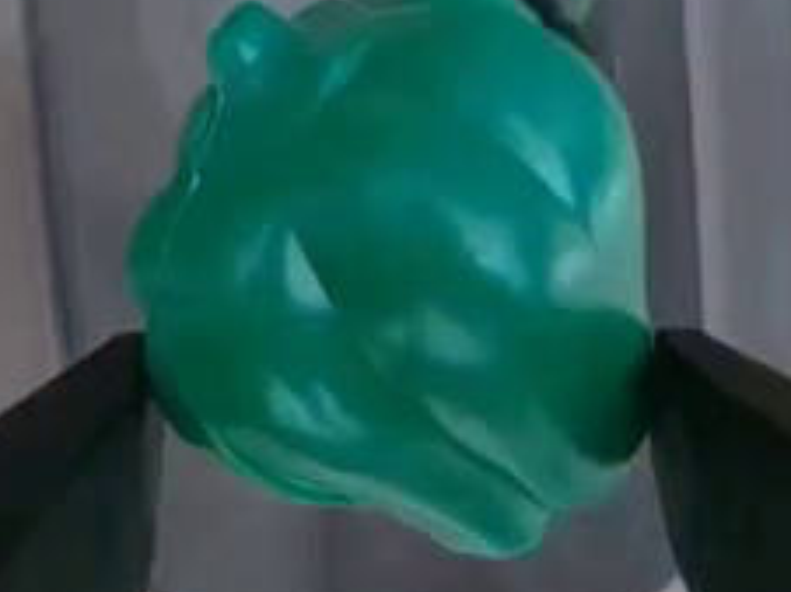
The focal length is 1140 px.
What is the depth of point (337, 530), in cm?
21.3
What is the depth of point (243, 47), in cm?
10.3
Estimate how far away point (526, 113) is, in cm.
9.4
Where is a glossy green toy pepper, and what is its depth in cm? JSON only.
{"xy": [386, 271], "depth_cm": 8.8}
